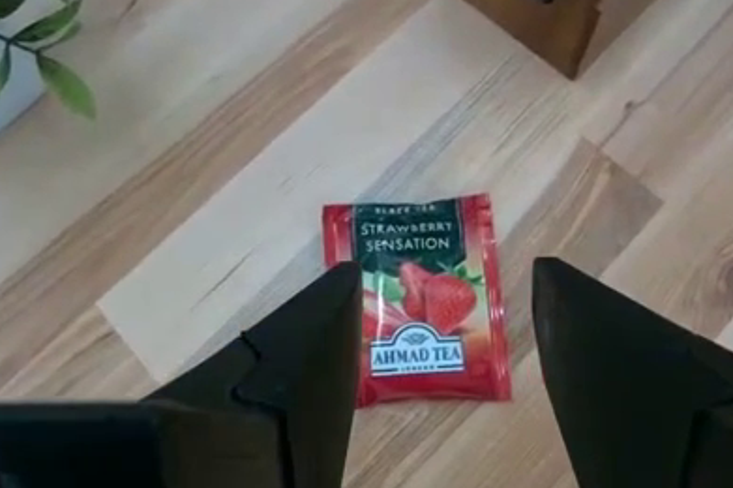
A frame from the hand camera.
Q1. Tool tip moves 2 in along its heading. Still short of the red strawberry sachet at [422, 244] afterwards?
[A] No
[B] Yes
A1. B

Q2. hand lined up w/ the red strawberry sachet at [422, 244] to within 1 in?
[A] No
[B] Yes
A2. A

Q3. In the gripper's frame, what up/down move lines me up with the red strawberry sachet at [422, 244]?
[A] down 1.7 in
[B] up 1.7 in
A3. A

